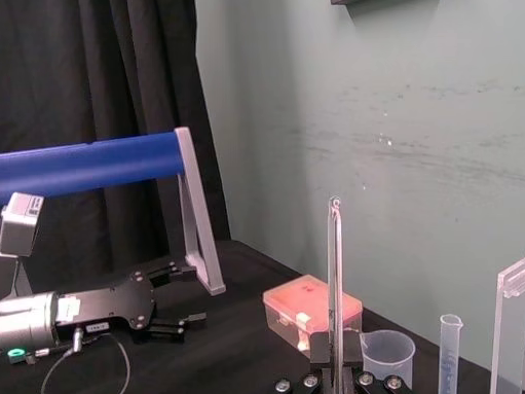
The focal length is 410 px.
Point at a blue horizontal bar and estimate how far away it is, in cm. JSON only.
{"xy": [53, 171], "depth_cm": 57.6}
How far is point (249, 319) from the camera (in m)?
0.61
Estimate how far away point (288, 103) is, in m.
1.12
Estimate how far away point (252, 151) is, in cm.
135.0
